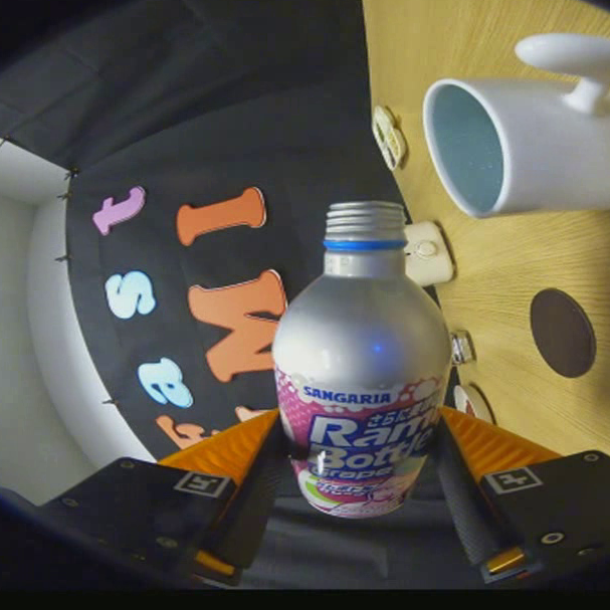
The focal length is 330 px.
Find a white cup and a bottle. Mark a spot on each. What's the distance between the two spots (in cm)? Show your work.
White cup: at (543, 145), depth ≈ 9.6 cm
Bottle: at (360, 344), depth ≈ 9.4 cm
Difference in the image plane ≈ 10.8 cm
Depth difference = 9.6 - 9.4 = 0.2 cm
Straight-line distance = √(difference in the image plane² + depth difference²) = √(10.8² + 0.2²) = 10.8 cm
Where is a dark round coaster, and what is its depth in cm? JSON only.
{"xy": [561, 324], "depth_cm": 24.9}
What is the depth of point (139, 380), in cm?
95.9
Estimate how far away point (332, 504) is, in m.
0.12
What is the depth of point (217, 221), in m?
0.90
